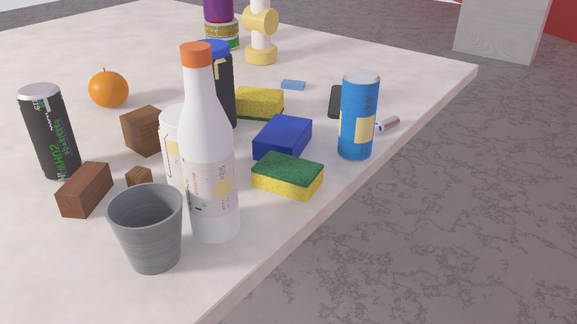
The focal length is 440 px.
In the real scene, the bottle at (207, 150) and the sponge at (287, 175) are separated by 16.2 centimetres, point to point.
In the real scene, the can at (49, 130) and the surface at (83, 274) are separated by 21.7 centimetres, point to point.
In the real scene, the surface at (222, 193) and the surface at (123, 223) are separated by 11.4 centimetres, point to point.
In the real scene, the surface at (29, 130) and the surface at (328, 245) are separated by 116.5 centimetres, point to point.
In the real scene, the surface at (246, 40) and the surface at (259, 52) are separated by 20.4 centimetres, point to point.
The estimated depth of the bottle at (207, 150) from the camera is 45.6 centimetres.
